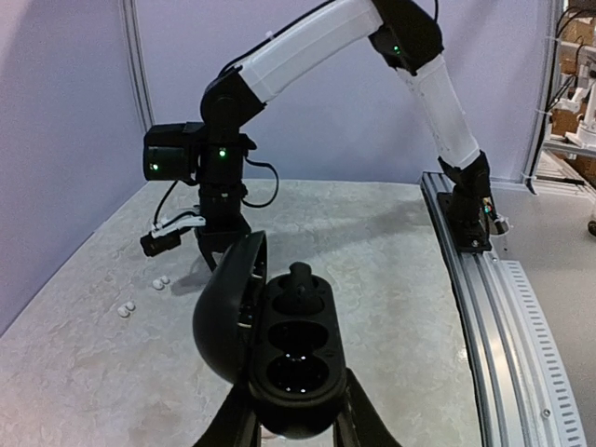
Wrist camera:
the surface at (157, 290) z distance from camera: 0.456 m
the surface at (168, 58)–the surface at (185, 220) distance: 0.547 m
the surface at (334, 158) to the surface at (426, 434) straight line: 0.636 m
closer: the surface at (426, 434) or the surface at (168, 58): the surface at (426, 434)
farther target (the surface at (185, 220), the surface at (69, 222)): the surface at (69, 222)
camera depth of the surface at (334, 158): 0.770 m
